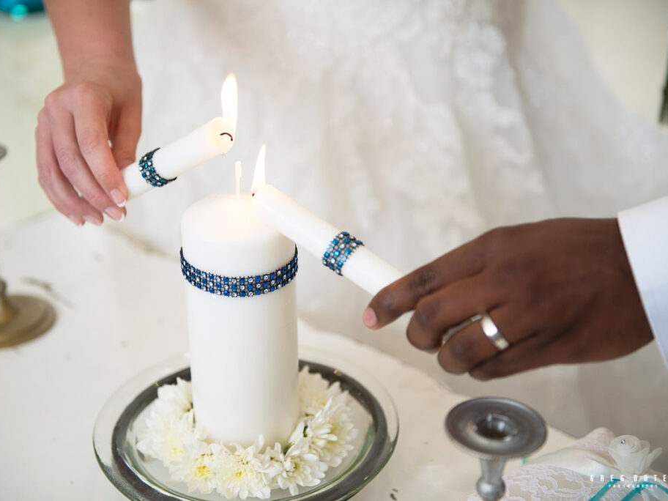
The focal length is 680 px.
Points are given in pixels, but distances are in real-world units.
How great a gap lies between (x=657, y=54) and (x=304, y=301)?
0.88m

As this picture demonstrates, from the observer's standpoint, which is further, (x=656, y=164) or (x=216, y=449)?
(x=656, y=164)

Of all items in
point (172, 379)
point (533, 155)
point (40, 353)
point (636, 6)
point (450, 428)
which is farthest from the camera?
point (636, 6)

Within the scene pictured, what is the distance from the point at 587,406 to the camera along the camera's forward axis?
107 centimetres

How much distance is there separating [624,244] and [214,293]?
287 mm

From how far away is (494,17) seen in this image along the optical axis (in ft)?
3.11

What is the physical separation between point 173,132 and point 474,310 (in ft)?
2.36

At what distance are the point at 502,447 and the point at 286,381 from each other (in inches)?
8.6

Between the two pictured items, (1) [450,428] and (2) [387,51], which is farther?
(2) [387,51]

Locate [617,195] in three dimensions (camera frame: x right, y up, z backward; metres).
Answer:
(0.48, 0.09, -1.15)

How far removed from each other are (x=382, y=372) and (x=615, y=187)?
0.63m

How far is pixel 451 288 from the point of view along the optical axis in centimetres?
43

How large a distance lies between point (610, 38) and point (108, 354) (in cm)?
115

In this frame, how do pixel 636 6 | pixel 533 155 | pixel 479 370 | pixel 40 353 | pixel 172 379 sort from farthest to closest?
pixel 636 6 → pixel 533 155 → pixel 40 353 → pixel 172 379 → pixel 479 370

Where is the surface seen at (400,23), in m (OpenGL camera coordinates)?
(0.09, 0.30, -0.91)

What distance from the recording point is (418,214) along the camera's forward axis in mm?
976

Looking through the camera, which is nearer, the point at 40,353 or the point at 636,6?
the point at 40,353

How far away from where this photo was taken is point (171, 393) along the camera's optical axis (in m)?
0.59

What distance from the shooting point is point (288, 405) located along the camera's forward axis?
55 centimetres

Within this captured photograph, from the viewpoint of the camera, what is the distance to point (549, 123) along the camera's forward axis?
1.11m

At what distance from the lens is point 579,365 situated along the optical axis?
3.47 ft

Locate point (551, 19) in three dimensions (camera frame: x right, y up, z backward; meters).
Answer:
(0.34, 0.36, -1.06)

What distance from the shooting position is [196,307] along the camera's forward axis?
50 centimetres
